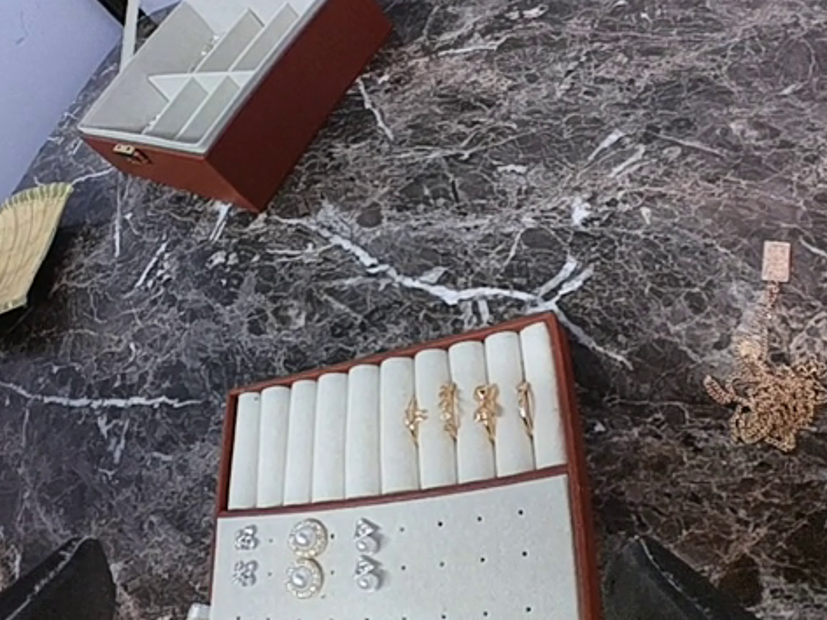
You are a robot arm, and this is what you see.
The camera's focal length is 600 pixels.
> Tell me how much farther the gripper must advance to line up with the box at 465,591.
5.3 cm
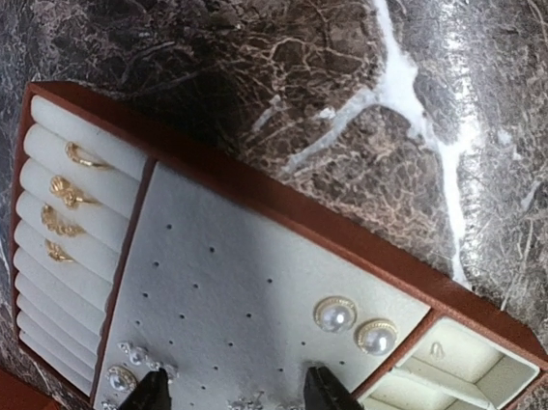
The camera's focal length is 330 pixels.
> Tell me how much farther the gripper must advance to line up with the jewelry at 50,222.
3.8 cm
